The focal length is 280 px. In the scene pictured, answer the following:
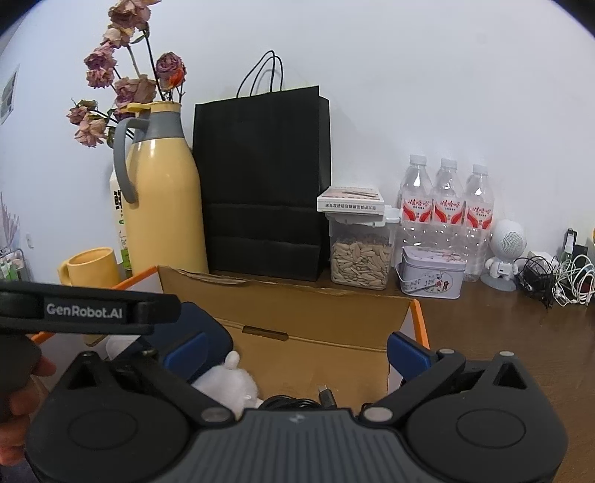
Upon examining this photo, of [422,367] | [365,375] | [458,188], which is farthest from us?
[458,188]

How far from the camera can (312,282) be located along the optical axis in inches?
18.60

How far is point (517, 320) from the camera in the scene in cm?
32.9

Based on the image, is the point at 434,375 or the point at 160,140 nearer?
the point at 434,375

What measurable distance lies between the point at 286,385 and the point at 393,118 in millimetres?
483

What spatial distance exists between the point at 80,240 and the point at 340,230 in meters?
0.980

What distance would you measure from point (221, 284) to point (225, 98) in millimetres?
443

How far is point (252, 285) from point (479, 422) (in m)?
0.278

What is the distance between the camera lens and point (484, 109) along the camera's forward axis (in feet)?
1.252

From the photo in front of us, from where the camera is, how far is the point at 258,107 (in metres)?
0.407

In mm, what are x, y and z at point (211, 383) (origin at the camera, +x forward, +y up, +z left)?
(182, -84, 63)

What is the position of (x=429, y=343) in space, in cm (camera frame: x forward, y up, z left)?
(30.2, -9.1, -16.1)

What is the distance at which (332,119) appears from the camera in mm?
479

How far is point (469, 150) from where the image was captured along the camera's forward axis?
1.392 feet

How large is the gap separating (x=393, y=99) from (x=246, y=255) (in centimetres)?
41.1

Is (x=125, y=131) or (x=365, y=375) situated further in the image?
(x=125, y=131)

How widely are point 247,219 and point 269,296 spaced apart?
0.709 feet

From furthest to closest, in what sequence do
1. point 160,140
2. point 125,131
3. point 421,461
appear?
point 160,140 > point 125,131 > point 421,461

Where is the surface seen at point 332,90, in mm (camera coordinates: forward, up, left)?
(457, 346, -67)

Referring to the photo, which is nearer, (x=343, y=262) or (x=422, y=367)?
(x=422, y=367)

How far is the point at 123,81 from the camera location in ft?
1.087

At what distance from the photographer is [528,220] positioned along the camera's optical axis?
0.427 meters

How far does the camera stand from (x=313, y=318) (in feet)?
0.979
